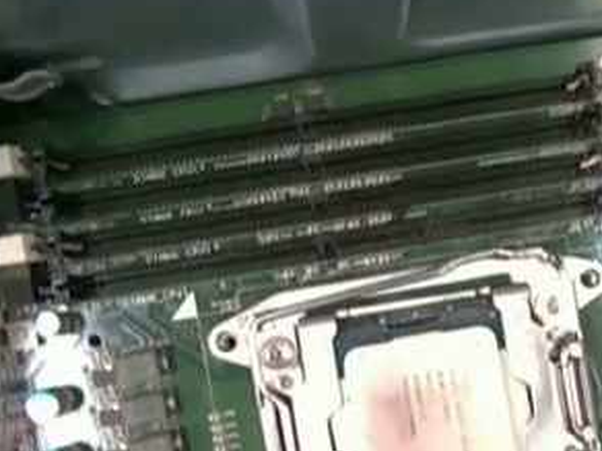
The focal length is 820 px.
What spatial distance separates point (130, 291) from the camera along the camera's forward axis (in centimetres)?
21.6

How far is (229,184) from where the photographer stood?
0.21 meters

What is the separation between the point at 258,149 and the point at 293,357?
0.176ft

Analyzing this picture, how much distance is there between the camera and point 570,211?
206 mm

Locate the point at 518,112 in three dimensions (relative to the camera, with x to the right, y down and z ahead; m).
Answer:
(0.056, -0.030, 0.211)

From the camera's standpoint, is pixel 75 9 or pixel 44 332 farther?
pixel 44 332

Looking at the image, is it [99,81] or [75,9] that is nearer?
[75,9]

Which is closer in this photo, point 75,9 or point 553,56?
point 75,9

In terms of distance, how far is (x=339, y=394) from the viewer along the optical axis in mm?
203

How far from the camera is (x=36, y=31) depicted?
0.18 metres

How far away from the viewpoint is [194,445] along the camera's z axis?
0.21m

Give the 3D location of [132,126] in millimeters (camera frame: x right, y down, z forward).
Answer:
(-42, -25, 222)

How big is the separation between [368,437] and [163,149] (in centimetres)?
8.9

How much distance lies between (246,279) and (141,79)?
0.06 metres

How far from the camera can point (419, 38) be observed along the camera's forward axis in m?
0.21

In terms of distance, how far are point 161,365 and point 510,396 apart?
0.09m

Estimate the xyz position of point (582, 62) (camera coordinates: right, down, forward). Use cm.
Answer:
(7.4, -4.3, 21.1)

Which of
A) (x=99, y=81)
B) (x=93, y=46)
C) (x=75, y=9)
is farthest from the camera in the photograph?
(x=99, y=81)

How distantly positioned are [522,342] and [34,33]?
0.425 ft

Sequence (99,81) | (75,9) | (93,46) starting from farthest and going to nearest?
(99,81) > (93,46) > (75,9)

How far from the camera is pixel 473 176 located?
8.23 inches

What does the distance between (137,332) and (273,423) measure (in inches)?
1.64

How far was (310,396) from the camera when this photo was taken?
0.670 ft
